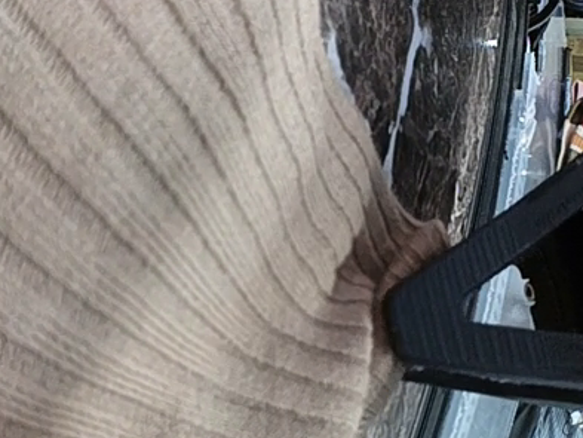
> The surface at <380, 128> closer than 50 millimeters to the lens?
No
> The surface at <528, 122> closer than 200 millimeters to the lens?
No
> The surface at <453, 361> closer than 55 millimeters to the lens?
No
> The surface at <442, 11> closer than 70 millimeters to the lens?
No
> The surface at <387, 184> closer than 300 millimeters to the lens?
Yes
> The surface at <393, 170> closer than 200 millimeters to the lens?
Yes
